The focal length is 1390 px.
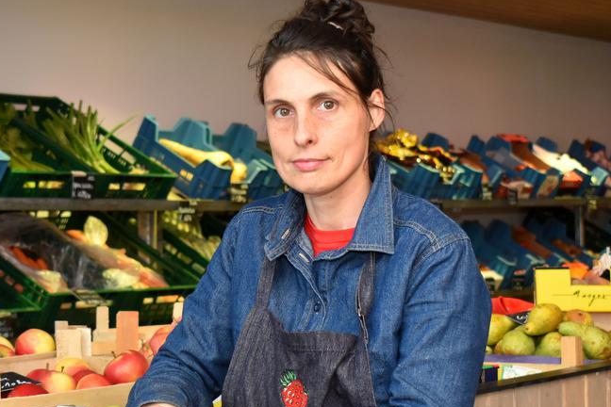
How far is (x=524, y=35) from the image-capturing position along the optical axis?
26.7 feet

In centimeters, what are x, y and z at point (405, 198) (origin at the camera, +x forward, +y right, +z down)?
(220, 16, -1)

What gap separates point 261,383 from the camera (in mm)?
2141

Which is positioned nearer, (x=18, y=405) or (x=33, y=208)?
(x=18, y=405)

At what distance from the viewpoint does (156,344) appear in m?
3.43

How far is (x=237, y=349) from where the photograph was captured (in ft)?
7.12

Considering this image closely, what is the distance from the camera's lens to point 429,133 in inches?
285

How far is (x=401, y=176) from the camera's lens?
623 centimetres

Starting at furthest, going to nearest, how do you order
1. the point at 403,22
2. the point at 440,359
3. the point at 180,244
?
the point at 403,22
the point at 180,244
the point at 440,359

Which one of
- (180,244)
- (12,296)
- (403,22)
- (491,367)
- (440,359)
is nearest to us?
(440,359)

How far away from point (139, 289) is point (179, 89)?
137 cm

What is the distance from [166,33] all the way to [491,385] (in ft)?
10.4

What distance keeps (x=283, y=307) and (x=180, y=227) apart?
3.45 meters

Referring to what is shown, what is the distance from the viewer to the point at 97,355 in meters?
3.51

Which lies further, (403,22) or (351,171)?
(403,22)

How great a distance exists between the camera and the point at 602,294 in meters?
4.30

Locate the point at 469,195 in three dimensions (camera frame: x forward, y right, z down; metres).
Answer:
(6.72, 0.79, -0.04)

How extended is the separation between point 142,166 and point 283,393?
10.4ft

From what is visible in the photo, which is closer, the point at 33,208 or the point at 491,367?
the point at 491,367

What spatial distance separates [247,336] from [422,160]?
14.4 feet

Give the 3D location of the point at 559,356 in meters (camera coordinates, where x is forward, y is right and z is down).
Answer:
(3.61, 0.66, 0.40)

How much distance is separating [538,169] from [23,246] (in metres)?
3.38

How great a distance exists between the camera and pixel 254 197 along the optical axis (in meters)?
5.69
